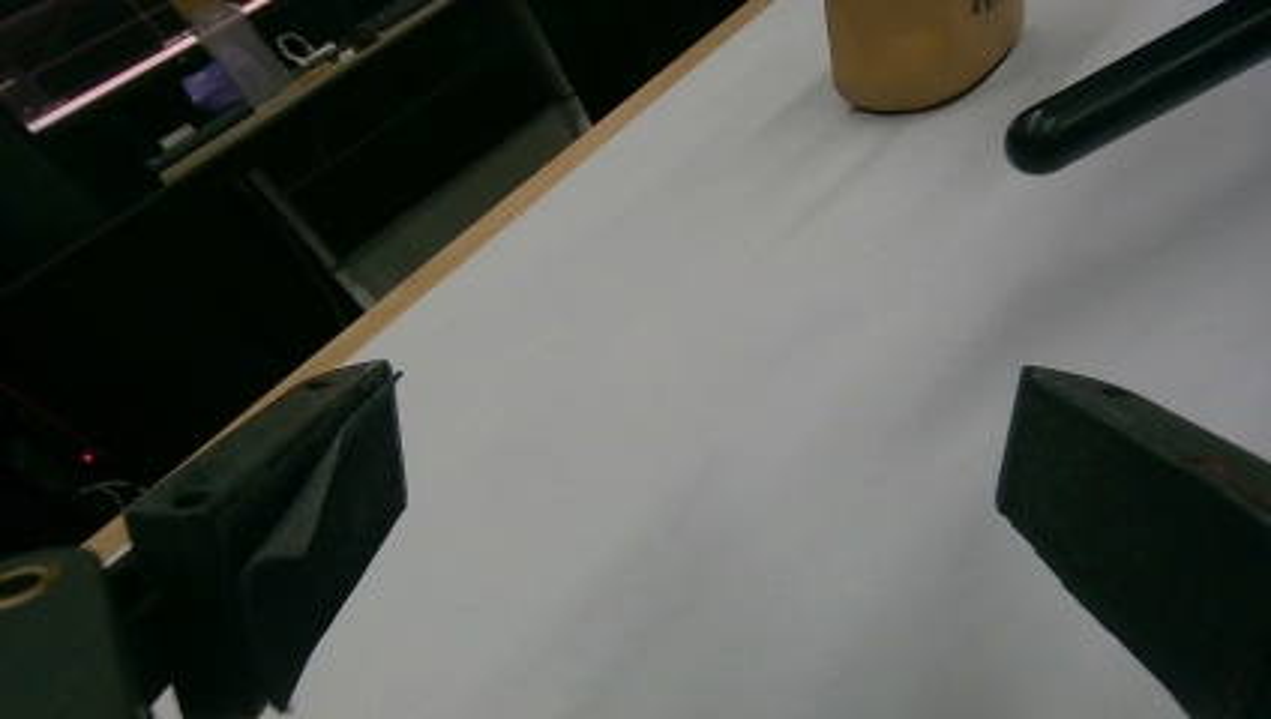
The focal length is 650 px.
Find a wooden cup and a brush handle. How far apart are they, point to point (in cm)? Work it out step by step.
Wooden cup: at (918, 49), depth ≈ 26.0 cm
Brush handle: at (1125, 91), depth ≈ 10.4 cm
Offset across the image ≈ 8.9 cm
Depth offset = 26.0 - 10.4 = 15.6 cm
Straight-line distance = √(offset across the image² + depth offset²) = √(8.9² + 15.6²) = 18.0 cm
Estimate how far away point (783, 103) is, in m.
0.35
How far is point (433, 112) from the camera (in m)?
1.57
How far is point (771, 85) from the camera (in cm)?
37.4
